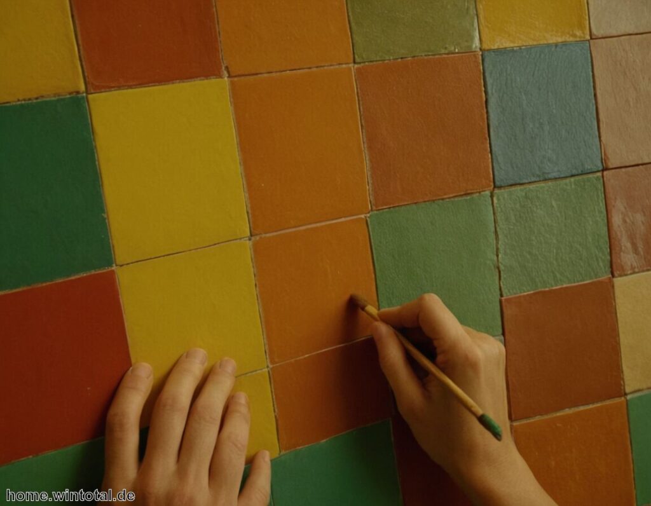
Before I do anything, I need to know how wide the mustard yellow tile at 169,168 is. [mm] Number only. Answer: 92
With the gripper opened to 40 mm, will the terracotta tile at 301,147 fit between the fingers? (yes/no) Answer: no
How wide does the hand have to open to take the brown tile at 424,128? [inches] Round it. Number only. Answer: 4
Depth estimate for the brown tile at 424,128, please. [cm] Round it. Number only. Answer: 56
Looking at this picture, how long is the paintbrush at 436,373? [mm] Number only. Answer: 134
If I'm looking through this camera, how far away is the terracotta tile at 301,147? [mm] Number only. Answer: 539
